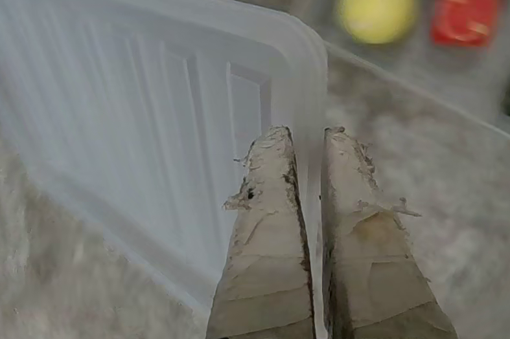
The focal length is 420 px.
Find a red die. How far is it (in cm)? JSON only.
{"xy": [466, 12], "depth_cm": 37.0}
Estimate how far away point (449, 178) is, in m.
0.443
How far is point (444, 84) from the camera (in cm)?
42.2
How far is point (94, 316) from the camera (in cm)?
58.3
